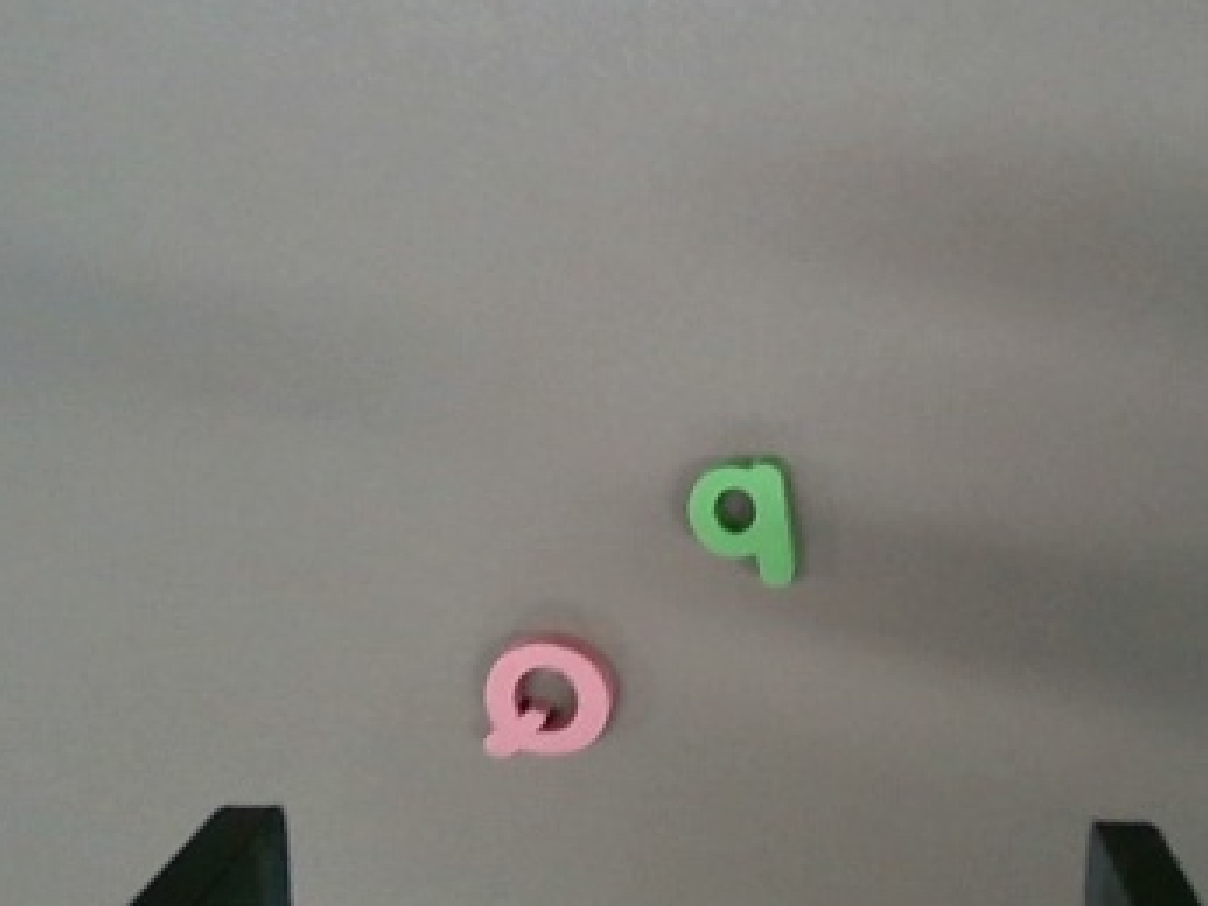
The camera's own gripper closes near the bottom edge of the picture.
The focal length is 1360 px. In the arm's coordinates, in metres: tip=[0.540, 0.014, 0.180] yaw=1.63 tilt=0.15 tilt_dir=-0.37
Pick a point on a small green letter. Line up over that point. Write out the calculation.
Small green letter: at (737, 512)
Where the gripper would land: (776, 464)
Offset right in the image ≈ -0.011 m
Offset up in the image ≈ -0.014 m
Image right, in the arm's axes = (cos(yaw), sin(yaw)) = (cos(1.63), sin(1.63)) = (-0.059, 0.998)
Image up, in the arm's axes = (-sin(yaw), cos(yaw)) = (-0.998, -0.059)
Move = offset right × image right + offset up × image up = -0.011 × (-0.059, 0.998) + (-0.014) × (-0.998, -0.059) = (0.015, -0.010) m
Goal = tip + move = (0.540, 0.014) + (0.015, -0.010) = (0.555, 0.004) m
Distance to move = √(0.015² + (-0.010)²) = 0.018 m
Lined up to begin with (within 0.02 m)? 0.018 < 0.02, so yes
